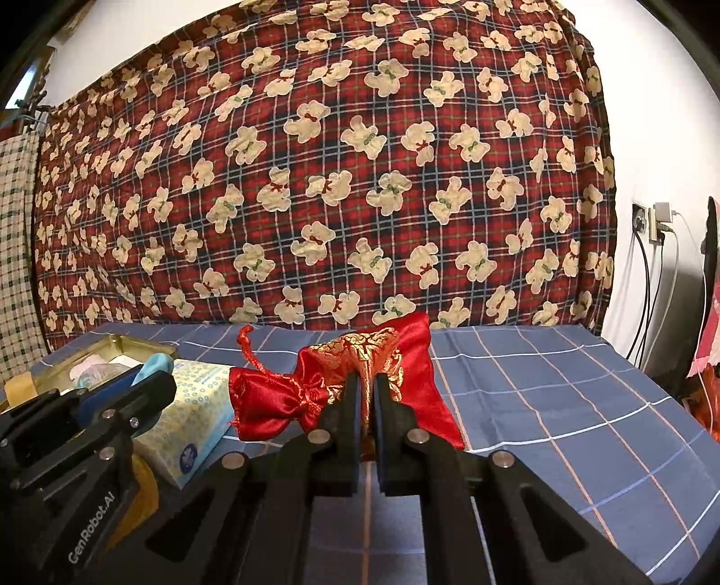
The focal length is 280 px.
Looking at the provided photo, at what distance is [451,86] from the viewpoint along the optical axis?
13.66 inches

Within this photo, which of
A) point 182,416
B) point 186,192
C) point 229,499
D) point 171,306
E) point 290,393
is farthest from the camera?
point 171,306

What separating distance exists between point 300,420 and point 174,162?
1.717 ft

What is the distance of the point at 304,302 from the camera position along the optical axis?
482 millimetres

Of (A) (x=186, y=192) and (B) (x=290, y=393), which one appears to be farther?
(A) (x=186, y=192)

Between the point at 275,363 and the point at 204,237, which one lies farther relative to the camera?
the point at 204,237

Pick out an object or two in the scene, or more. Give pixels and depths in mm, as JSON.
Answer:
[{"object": "blue checked tablecloth", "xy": [563, 395], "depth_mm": 261}, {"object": "red tartan teddy-bear blanket", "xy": [337, 179], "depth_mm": 403}]

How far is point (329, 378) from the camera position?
12.7 cm

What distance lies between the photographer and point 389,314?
1.606ft

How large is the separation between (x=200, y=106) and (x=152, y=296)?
0.409 metres

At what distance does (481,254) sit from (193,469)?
49.7cm

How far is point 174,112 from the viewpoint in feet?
1.166

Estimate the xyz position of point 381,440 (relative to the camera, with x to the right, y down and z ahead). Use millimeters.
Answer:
(6, 40, 78)

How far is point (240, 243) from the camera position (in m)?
0.433

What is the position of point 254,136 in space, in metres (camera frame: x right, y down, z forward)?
(-0.181, -0.287, 0.365)

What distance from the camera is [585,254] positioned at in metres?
0.416

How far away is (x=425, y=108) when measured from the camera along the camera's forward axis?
0.364 meters

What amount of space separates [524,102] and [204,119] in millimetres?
590
